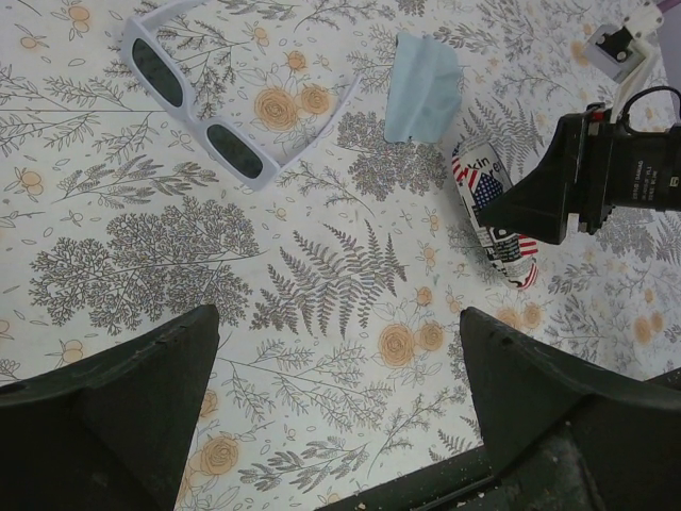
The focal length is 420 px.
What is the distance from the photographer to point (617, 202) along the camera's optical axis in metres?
0.328

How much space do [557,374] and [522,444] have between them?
24 millimetres

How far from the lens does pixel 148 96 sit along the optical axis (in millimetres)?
315

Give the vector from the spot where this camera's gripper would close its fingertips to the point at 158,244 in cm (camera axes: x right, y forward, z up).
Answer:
(-13.3, 15.4, 3.0)

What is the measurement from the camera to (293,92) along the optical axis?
1.225ft

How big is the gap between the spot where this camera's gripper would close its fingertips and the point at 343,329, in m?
0.215

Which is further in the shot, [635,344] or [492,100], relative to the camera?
[635,344]

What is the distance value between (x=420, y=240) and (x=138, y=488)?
13.85 inches

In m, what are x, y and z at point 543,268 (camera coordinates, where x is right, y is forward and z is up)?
(0.239, 0.491, -0.011)

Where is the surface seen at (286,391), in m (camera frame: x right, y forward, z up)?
(-0.044, 0.331, -0.105)

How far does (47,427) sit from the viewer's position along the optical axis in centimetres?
6.3

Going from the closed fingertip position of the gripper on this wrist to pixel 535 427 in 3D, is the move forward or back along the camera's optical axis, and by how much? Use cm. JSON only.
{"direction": "back", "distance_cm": 5.9}

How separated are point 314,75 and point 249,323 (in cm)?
23.5

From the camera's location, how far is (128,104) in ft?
1.011

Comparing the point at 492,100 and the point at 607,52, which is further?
the point at 492,100

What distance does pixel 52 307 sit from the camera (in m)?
0.269

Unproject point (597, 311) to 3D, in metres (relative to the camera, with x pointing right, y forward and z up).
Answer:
(0.327, 0.526, -0.067)

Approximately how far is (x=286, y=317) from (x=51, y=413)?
276mm

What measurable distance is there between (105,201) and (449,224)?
314 millimetres

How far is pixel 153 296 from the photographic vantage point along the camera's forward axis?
0.973 feet

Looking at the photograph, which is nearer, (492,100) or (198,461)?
(198,461)

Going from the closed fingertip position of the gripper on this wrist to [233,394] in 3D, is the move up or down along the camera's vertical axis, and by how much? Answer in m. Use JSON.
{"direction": "down", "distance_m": 0.082}

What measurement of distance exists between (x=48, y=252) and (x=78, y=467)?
253 millimetres

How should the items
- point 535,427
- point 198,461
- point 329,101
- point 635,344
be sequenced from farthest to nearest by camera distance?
point 635,344 > point 329,101 > point 198,461 > point 535,427

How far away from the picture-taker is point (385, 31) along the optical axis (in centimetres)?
43.5

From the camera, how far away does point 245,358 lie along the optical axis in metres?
0.319

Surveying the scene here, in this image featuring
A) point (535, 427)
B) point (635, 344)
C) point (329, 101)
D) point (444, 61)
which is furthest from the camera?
point (635, 344)
